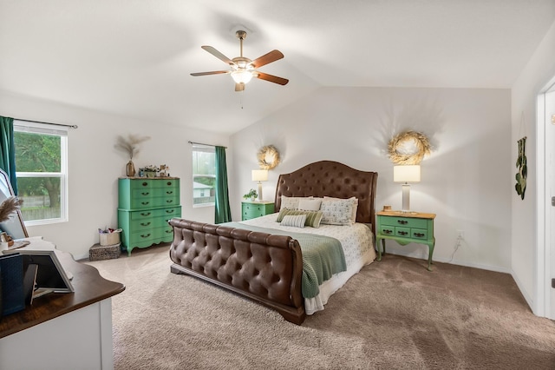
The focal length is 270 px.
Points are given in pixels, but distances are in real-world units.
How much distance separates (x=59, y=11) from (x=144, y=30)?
0.69 metres

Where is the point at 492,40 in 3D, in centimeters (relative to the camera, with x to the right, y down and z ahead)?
(193, -129, 242)

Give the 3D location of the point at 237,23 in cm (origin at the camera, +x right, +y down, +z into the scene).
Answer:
(-41, -165, 277)

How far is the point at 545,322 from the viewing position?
2303 mm

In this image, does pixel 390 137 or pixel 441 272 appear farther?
pixel 390 137

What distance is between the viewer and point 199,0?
246cm

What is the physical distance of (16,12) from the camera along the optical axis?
2.34 metres

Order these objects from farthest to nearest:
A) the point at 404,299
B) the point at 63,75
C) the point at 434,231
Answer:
the point at 434,231
the point at 63,75
the point at 404,299

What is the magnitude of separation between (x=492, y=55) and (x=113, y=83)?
4.43 meters

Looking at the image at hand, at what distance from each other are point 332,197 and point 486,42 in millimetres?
2751

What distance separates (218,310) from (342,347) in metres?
1.18

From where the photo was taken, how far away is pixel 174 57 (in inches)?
130

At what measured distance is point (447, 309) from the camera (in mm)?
2555

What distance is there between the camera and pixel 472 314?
2.46 m

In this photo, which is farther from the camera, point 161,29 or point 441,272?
point 441,272

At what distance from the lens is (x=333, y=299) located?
2.78 meters

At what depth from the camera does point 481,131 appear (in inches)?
142

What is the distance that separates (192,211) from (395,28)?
474 centimetres

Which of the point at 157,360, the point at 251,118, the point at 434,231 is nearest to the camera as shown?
the point at 157,360

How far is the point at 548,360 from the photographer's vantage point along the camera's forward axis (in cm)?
185

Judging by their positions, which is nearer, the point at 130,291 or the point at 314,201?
the point at 130,291

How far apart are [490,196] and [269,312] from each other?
325cm

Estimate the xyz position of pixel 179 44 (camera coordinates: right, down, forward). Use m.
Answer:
(-1.11, -1.60, 3.08)
